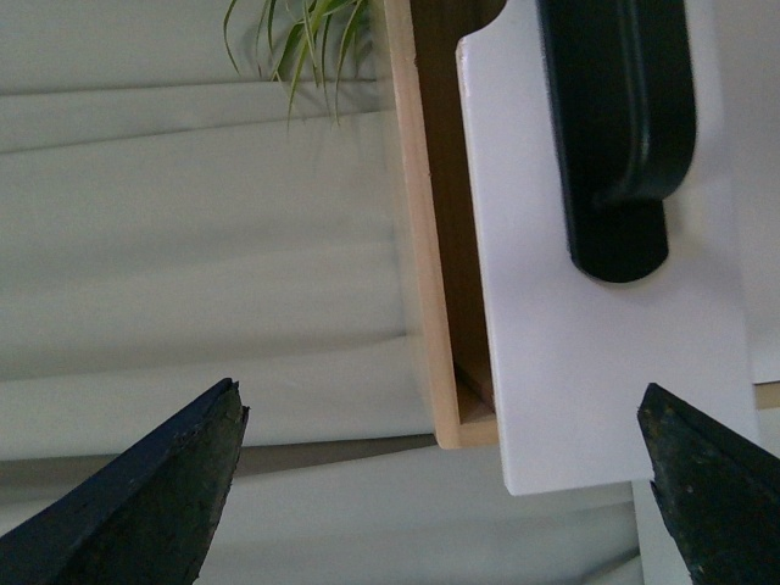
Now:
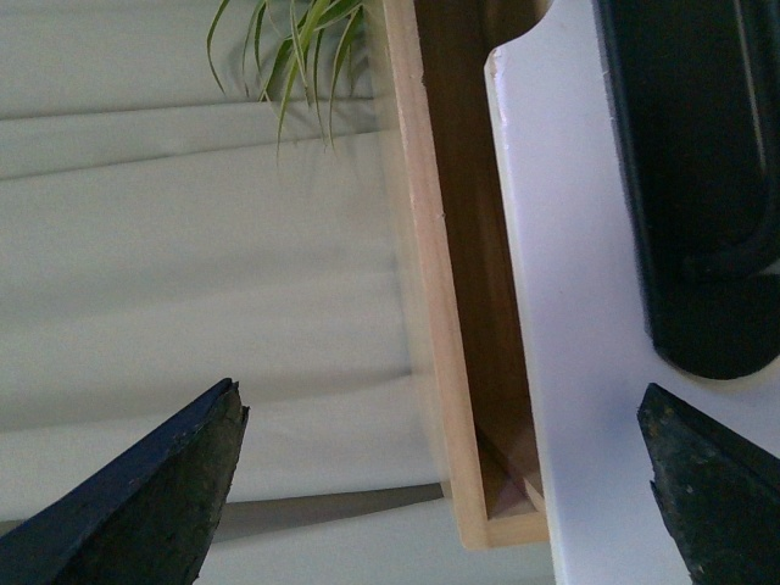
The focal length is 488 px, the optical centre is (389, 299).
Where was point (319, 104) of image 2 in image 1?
[327, 84]
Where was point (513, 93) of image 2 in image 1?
[475, 71]
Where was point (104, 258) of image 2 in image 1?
[126, 224]
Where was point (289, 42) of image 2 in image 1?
[300, 25]
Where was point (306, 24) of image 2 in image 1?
[316, 9]
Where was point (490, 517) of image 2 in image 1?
[463, 424]
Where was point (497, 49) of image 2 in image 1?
[464, 38]
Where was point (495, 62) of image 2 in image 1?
[462, 48]
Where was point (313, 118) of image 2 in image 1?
[321, 97]
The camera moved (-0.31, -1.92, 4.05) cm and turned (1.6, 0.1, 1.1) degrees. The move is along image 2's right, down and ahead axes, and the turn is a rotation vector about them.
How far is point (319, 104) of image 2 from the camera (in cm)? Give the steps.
In image 1: (327, 84)
Lens distortion: small
With the camera's turn undone = (327, 84) rotated by (-1.6, -0.1, -1.1) degrees = (323, 101)
Parallax in x = 323 − 319 = 4 px, too small to triangulate
Estimated depth ≈ 44.8 cm
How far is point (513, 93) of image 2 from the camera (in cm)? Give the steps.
In image 1: (475, 71)
Lens distortion: small
With the camera's turn undone = (475, 71) rotated by (-1.6, -0.1, -1.1) degrees = (469, 86)
Parallax in x = 469 − 513 = -44 px
Pixels from centre = 469 − 389 = 80 px
Depth = (focal length × move right − pixels from centre × move ahead) / parallax = (488 × (-0.31) − 80 × 4.05) / (-44) = (-151.28 − 324) / (-44) = -475.28 / (-44) = 10.8 cm
